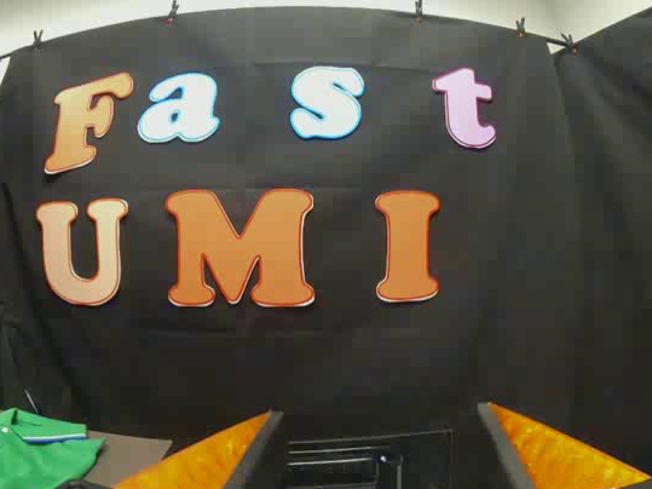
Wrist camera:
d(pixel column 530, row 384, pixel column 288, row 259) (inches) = 32.2
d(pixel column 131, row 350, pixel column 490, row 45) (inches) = 62.5
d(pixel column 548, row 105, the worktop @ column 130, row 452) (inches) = 59.5
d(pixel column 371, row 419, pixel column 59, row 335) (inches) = 38.4
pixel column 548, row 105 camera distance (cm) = 111.0
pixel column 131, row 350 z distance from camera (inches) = 38.7
